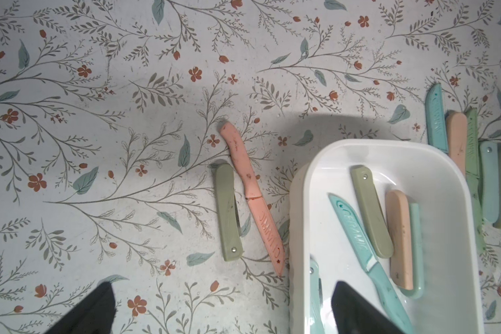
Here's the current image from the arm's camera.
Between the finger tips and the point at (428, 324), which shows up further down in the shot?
the point at (428, 324)
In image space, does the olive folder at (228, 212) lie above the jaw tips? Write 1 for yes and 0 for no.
1
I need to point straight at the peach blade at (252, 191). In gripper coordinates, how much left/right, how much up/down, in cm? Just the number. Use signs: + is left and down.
-3.4, 5.0
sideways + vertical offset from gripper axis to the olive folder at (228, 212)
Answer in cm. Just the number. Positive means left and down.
-0.7, 6.5
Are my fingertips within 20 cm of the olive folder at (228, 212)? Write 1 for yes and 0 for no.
1
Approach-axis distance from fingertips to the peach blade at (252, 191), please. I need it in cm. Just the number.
15.0
